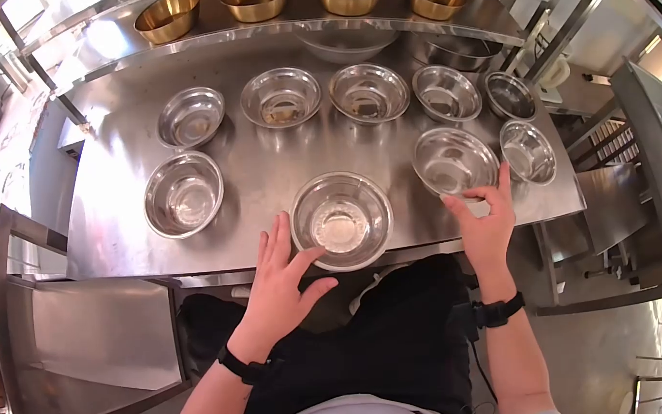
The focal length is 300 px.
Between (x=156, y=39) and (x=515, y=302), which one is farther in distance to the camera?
(x=156, y=39)

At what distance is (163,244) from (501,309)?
0.549m

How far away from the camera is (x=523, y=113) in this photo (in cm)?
58.8

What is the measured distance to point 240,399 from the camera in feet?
1.047

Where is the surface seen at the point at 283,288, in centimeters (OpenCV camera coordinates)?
(-6.1, 10.3, 36.2)

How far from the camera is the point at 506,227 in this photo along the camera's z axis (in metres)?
0.362

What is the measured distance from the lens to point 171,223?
45.6 centimetres

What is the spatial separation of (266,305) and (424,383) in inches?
15.11

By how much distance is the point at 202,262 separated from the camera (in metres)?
0.461

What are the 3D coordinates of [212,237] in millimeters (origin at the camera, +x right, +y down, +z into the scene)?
(-215, 54, 505)

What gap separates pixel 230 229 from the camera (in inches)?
20.57

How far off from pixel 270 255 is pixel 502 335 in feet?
1.143

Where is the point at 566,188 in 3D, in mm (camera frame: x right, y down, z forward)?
(543, -42, 528)

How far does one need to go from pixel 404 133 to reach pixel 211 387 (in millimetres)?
601

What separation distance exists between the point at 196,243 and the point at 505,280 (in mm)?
502

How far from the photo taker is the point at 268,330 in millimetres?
354

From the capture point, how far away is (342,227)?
0.483m

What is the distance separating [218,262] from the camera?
0.462 m

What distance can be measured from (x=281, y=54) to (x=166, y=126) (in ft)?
1.056
